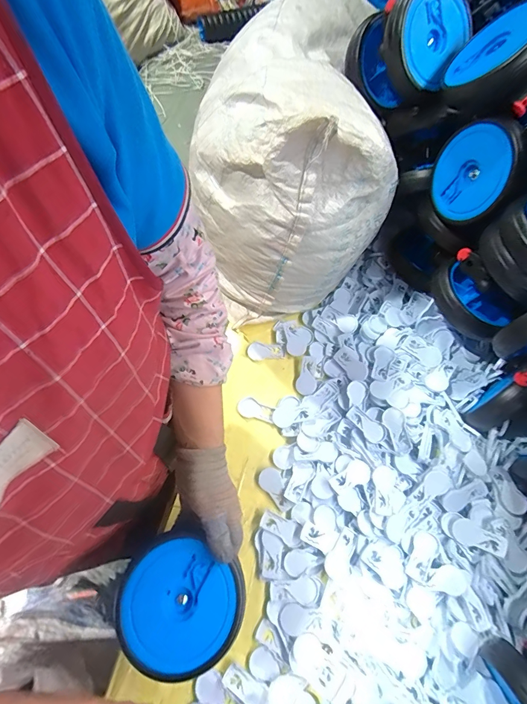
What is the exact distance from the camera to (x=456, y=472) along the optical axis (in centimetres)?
52.1

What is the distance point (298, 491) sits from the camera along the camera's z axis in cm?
52.2

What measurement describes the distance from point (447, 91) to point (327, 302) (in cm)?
33.2

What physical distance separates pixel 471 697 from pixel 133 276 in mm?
600

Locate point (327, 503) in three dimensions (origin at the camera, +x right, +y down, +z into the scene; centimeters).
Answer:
(9.1, 21.3, 50.7)

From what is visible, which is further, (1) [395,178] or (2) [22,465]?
(1) [395,178]

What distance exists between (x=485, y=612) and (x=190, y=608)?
0.365 m

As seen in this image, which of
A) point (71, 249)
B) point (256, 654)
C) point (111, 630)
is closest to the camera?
point (71, 249)

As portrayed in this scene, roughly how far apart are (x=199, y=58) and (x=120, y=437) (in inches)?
104.90

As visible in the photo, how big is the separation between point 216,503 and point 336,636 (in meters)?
0.260

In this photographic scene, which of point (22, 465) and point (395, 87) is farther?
point (395, 87)

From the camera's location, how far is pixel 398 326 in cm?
60.7

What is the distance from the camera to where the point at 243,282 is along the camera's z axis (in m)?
0.579

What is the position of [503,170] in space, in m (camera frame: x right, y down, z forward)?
(0.300, -0.226, 0.448)

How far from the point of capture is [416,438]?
21.31 inches

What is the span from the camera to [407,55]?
1.607 feet

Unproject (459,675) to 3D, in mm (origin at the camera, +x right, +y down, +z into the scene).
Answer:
(237, 390, 434)

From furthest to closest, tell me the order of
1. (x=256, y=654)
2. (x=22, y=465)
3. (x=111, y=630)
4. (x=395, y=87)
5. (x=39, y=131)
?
(x=111, y=630), (x=395, y=87), (x=256, y=654), (x=22, y=465), (x=39, y=131)

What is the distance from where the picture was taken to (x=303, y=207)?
1.415ft

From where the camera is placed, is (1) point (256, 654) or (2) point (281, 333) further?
(2) point (281, 333)

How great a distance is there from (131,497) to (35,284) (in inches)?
11.61

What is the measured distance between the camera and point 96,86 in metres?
0.197

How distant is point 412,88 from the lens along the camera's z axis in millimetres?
510
